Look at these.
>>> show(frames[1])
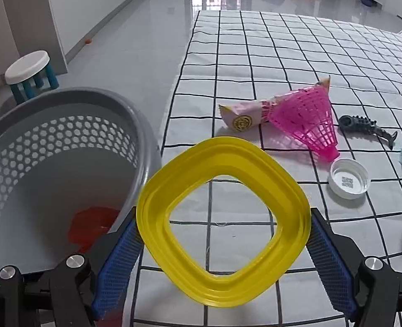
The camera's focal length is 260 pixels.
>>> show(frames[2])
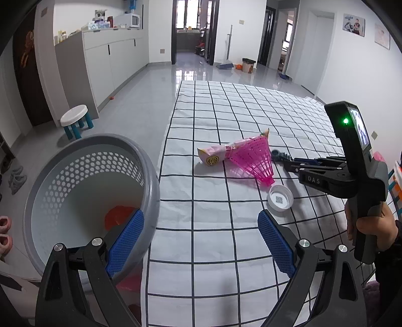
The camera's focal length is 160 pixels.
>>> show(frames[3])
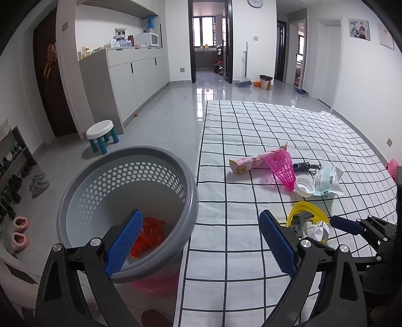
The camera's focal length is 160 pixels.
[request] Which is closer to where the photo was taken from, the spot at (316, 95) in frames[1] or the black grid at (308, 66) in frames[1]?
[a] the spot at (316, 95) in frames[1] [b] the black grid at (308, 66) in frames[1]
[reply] a
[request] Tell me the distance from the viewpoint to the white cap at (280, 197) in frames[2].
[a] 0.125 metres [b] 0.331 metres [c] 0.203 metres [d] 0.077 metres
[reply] c
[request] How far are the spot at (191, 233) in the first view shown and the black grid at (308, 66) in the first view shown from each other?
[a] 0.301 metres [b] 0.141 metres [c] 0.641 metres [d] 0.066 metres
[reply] a
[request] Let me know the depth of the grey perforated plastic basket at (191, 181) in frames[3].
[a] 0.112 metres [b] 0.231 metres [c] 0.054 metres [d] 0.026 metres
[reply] b
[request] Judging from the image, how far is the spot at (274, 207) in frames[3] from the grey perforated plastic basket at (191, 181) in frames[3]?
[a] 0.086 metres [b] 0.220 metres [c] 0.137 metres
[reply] c
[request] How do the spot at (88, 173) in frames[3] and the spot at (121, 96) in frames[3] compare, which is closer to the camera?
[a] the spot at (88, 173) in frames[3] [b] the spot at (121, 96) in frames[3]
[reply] a
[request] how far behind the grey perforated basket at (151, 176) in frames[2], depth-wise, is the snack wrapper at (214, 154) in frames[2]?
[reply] 0.028 metres
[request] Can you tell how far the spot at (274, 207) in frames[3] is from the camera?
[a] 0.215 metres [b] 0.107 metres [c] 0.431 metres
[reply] a
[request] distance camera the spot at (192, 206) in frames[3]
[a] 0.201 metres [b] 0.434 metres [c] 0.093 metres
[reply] a
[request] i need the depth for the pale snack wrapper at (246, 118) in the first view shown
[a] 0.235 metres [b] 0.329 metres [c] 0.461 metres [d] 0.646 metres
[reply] a
